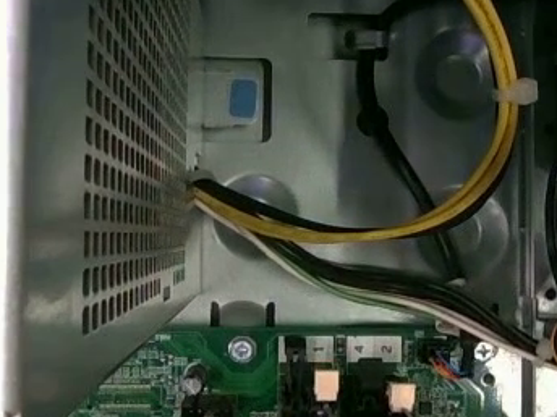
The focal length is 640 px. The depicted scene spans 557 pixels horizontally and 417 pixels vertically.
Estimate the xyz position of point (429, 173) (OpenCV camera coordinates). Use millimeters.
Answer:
(49, -11, 206)

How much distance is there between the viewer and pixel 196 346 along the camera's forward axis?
0.626ft

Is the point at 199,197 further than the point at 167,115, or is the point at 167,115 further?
the point at 199,197

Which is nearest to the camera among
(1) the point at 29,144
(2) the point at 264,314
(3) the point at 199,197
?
(1) the point at 29,144

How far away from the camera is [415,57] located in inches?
8.17

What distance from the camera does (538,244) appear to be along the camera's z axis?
20.2 centimetres

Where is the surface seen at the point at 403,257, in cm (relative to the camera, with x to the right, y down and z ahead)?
(4.0, 1.6, 20.3)

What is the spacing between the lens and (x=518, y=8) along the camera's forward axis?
0.204 m

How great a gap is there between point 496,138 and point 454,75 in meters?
0.078

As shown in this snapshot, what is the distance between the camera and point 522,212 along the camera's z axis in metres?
0.204

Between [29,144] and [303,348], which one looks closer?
[29,144]

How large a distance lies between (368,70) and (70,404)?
162 mm

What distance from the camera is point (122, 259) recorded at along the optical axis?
9.0 cm

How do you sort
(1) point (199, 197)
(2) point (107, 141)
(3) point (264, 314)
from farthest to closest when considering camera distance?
(3) point (264, 314) → (1) point (199, 197) → (2) point (107, 141)

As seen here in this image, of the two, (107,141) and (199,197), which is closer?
(107,141)

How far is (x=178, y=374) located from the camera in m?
0.190

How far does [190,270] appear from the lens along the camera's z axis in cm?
17.4

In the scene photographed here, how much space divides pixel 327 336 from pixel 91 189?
13.1 centimetres

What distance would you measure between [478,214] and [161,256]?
0.389 ft

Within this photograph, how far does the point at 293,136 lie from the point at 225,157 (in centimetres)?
2.3

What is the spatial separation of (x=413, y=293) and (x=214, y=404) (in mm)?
67

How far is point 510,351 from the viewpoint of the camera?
7.16 inches

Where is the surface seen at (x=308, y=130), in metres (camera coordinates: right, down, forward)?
(0.010, -0.025, 0.205)
